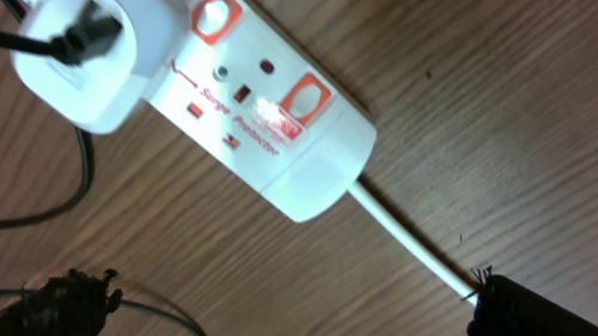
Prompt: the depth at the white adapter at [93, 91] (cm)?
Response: 14.4 centimeters

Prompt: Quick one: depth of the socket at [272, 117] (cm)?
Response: 17.8 centimeters

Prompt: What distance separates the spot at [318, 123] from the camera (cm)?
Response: 17.9 centimeters

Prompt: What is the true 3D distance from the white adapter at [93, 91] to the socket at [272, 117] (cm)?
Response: 7.4 centimeters

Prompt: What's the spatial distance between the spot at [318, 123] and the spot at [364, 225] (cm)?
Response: 8.4 centimeters

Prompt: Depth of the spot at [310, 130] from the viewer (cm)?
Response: 18.0 centimeters

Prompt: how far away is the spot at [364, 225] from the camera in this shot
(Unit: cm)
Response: 23.6 centimeters

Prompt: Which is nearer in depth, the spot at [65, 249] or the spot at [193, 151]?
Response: The spot at [193, 151]

